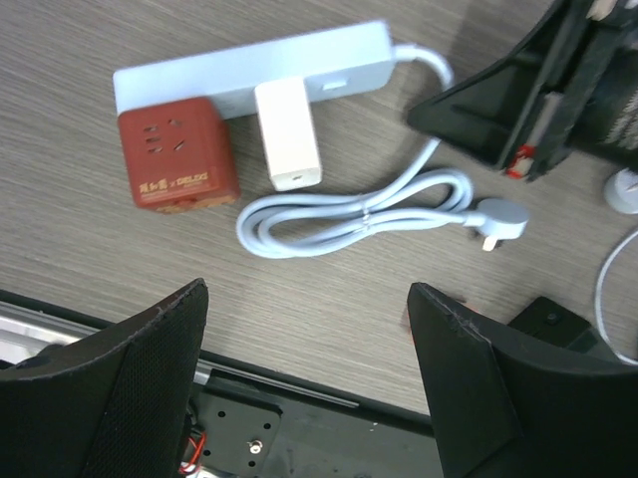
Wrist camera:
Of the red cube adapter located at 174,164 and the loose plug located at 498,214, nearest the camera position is the red cube adapter.
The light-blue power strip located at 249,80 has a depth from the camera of 23.1 cm.
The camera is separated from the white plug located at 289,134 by 23.0 cm.
